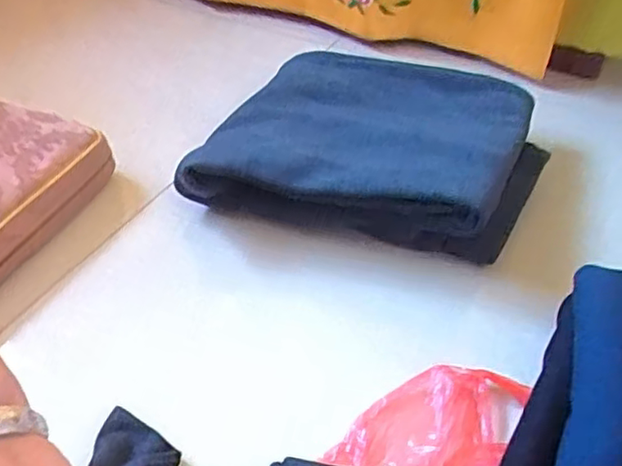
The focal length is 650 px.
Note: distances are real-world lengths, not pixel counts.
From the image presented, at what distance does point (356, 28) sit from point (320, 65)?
230mm

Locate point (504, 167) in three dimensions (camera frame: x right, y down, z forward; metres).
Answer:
(0.205, -0.070, 0.690)

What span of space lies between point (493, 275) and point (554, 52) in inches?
15.87

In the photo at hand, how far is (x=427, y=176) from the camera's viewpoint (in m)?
0.651

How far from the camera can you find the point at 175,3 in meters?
1.180

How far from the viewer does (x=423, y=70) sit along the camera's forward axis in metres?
0.809

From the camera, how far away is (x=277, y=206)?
2.254 feet

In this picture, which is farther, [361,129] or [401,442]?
[361,129]

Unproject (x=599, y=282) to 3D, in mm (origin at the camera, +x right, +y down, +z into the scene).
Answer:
(233, 40, 527)

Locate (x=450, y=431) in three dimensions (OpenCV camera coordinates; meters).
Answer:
(0.111, 0.157, 0.517)

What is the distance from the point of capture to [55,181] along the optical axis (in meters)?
0.677

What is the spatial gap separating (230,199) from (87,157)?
0.546 ft

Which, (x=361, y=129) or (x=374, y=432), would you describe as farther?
(x=361, y=129)

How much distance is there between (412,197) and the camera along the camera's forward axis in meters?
0.625

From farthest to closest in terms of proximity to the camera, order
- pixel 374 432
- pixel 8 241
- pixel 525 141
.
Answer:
pixel 525 141 → pixel 8 241 → pixel 374 432

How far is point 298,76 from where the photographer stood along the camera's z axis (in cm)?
84.3

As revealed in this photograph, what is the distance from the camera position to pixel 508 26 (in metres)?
0.983

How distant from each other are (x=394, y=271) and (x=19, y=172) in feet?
1.323

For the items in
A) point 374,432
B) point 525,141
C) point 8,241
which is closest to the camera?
point 374,432

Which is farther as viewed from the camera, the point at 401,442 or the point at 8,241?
the point at 8,241

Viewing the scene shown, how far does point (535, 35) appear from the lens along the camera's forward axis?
101.7 centimetres

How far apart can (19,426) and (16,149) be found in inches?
17.67

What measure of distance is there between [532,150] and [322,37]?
46.4cm
